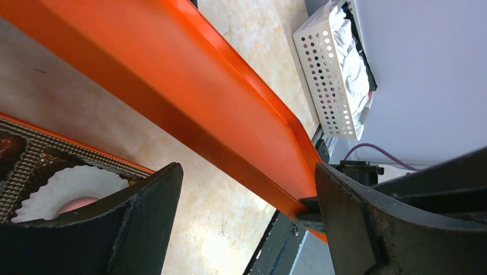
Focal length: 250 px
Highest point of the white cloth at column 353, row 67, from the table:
3.9 inches
